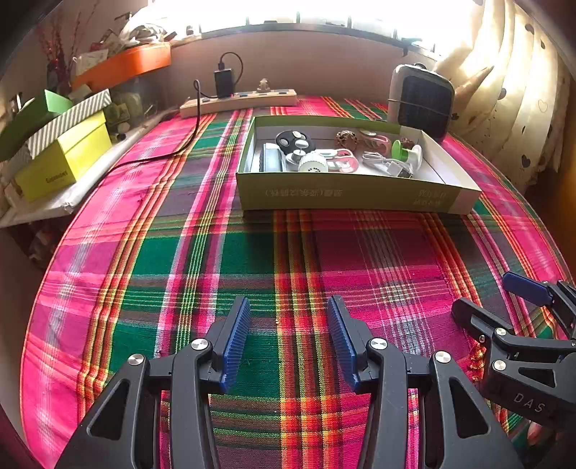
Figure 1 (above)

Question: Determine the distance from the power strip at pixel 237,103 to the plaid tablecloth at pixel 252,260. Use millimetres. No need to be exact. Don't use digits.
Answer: Three hundred ninety-one millimetres.

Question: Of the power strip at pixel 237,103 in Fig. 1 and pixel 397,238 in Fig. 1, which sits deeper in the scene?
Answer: The power strip at pixel 237,103 in Fig. 1.

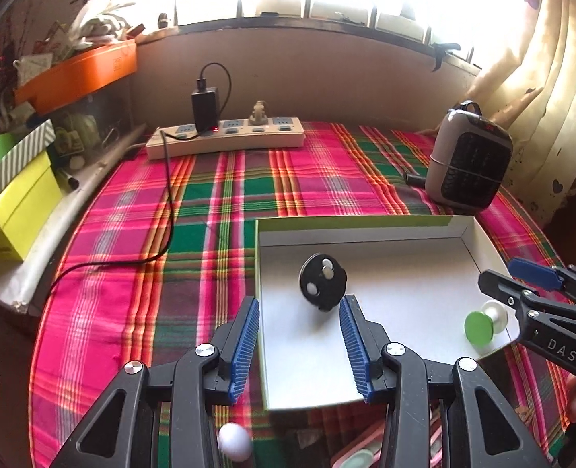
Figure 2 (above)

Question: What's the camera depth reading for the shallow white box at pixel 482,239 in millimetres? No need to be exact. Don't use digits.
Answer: Two hundred eleven millimetres.

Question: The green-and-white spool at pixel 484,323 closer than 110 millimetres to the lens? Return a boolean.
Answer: False

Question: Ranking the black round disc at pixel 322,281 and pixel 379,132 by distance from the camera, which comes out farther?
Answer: Pixel 379,132.

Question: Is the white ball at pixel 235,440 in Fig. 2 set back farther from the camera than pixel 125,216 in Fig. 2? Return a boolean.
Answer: False

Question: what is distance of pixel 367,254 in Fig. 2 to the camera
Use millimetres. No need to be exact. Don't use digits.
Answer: Two hundred twenty-five millimetres.

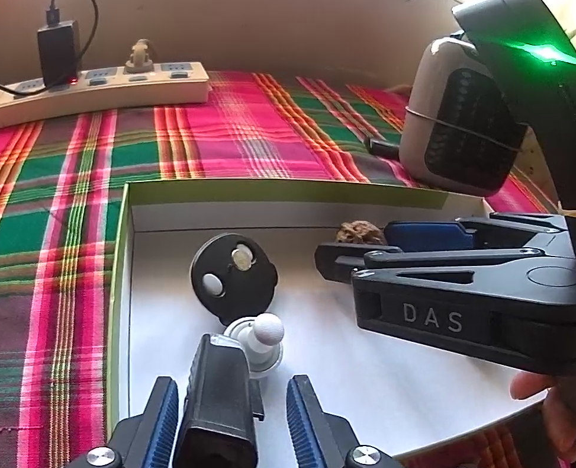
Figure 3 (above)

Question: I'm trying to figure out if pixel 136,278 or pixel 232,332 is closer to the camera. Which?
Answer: Pixel 232,332.

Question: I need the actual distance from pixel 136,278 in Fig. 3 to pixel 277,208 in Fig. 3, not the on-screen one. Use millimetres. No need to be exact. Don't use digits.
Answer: Eighty-six millimetres.

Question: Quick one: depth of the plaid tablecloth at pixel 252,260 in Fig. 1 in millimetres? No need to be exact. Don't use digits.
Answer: One hundred fifty millimetres.

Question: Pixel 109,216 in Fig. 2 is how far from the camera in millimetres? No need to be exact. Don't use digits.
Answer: Two hundred forty-nine millimetres.

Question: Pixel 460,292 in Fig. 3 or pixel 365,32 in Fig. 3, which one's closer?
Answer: Pixel 460,292 in Fig. 3.

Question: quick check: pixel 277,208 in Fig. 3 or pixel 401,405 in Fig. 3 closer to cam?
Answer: Pixel 401,405 in Fig. 3.

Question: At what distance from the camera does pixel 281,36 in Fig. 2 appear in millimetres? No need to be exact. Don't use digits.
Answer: Three hundred seventy-nine millimetres.

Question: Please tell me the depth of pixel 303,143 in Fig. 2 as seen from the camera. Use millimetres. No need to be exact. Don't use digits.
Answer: Three hundred eighty-seven millimetres.

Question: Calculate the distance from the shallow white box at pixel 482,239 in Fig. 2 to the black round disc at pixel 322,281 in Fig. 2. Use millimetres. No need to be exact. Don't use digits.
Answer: One hundred ninety-one millimetres.

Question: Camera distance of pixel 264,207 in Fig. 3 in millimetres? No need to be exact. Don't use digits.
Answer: Two hundred three millimetres.

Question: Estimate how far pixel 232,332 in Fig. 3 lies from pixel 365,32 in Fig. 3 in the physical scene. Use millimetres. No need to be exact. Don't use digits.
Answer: Five hundred twenty-eight millimetres.

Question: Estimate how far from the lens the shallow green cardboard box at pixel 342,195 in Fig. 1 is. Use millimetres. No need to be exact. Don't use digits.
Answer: One hundred sixty-seven millimetres.

